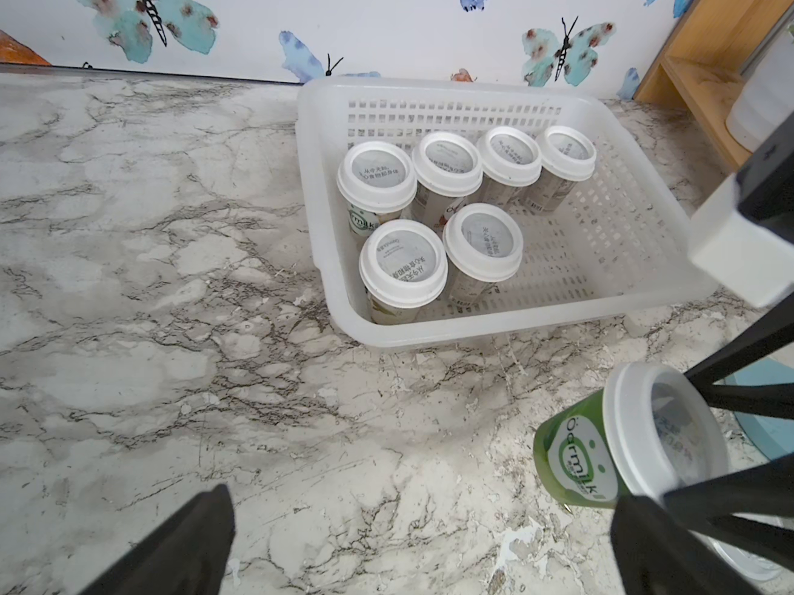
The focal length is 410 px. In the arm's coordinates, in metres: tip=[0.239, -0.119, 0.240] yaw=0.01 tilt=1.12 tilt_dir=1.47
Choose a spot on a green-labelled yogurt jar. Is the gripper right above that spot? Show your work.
Green-labelled yogurt jar: pixel (588, 458)
Where the gripper would land: (345, 572)
Offset right in the picture ≈ 0.096 m
Offset up in the picture ≈ 0.035 m
Picture right, in the arm's axes = (cos(yaw), sin(yaw)) = (cos(0.01), sin(0.01)) = (1.000, 0.010)
Picture up, in the arm's axes = (-sin(yaw), cos(yaw)) = (-0.010, 1.000)
Move = offset right · picture right + offset up · picture up = 0.096 · (1.000, 0.010) + 0.035 · (-0.010, 1.000) = (0.096, 0.036) m
New position = tip + move = (0.239, -0.119) + (0.096, 0.036) = (0.335, -0.083) m
Length of the move = √(0.096² + 0.036²) = 0.103 m
Lined up (within 0.02 m)? 0.103 ≥ 0.02, so no
